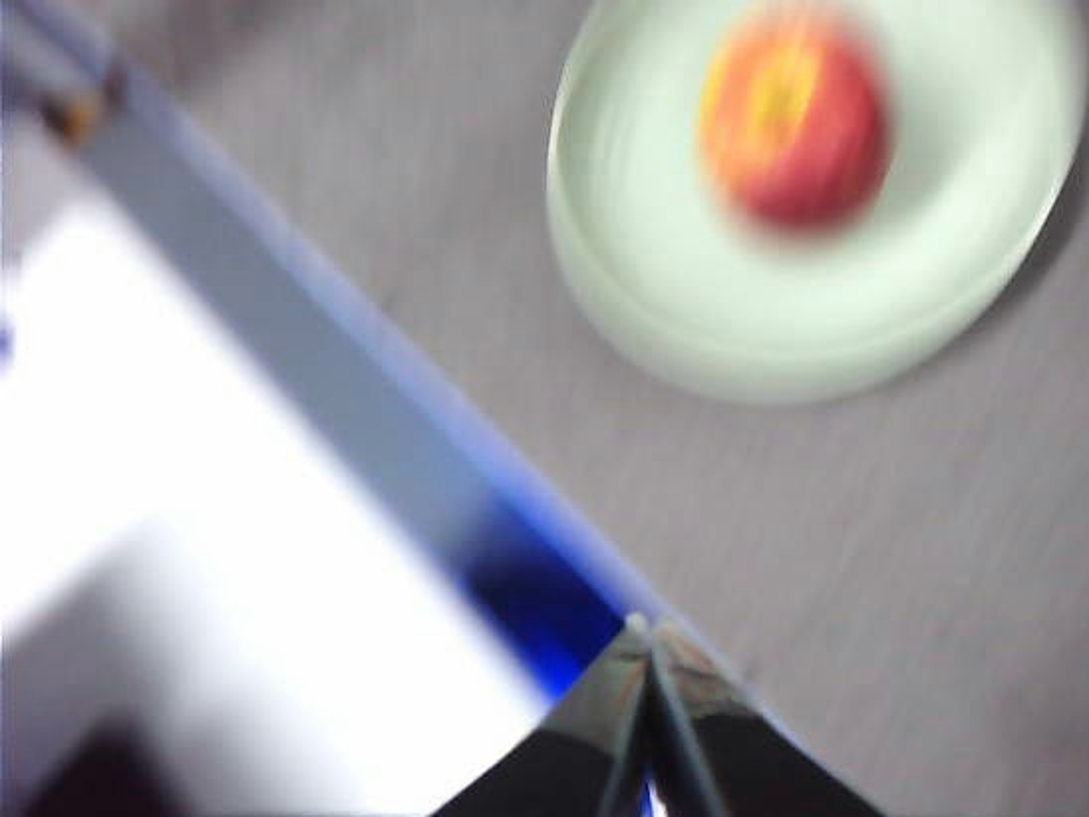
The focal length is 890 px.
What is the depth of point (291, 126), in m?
0.451
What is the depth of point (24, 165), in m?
0.482
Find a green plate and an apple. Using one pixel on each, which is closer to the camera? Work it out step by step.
Green plate: pixel (736, 309), depth ≈ 37.2 cm
Apple: pixel (791, 118), depth ≈ 31.4 cm
Depths: 31.4 < 37.2
Closer to the camera: apple
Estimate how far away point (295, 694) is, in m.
0.368
